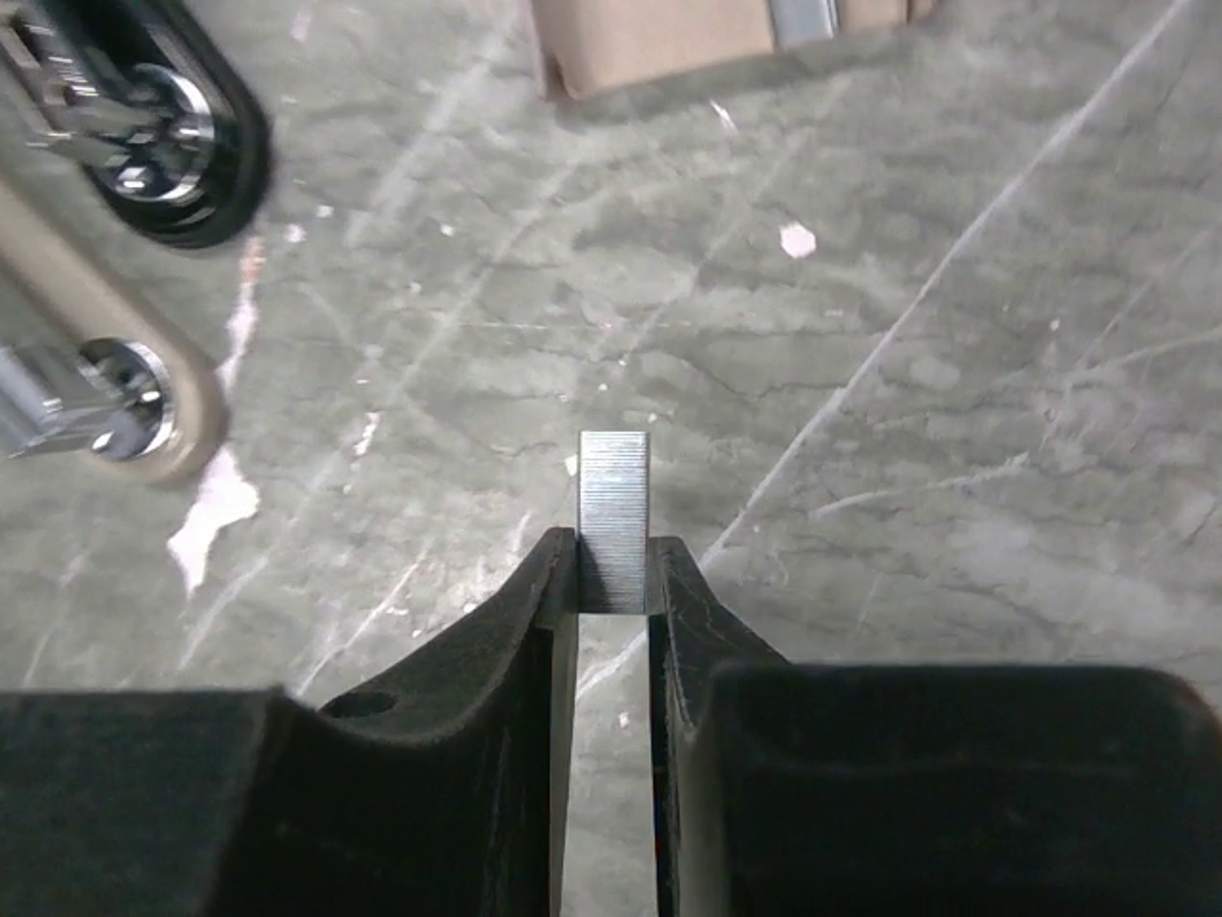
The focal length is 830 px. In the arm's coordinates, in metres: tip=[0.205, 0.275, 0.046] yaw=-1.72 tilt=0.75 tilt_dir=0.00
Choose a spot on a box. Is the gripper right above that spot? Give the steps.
Box: at (610, 42)
Spot straight below the gripper: (619, 558)
Offset right in the image ≈ -0.008 m
Offset up in the image ≈ 0.100 m
Image right, in the arm's axes = (cos(yaw), sin(yaw)) = (cos(-1.72), sin(-1.72)) = (-0.149, -0.989)
Image up, in the arm's axes = (-sin(yaw), cos(yaw)) = (0.989, -0.149)
Move = offset right × image right + offset up × image up = -0.008 × (-0.149, -0.989) + 0.100 × (0.989, -0.149) = (0.100, -0.007) m
New position = tip + move = (0.205, 0.275) + (0.100, -0.007) = (0.305, 0.268) m
Length of the move = √(0.100² + (-0.007)²) = 0.100 m
Lined up (within 0.02 m)? 0.100 ≥ 0.02, so no
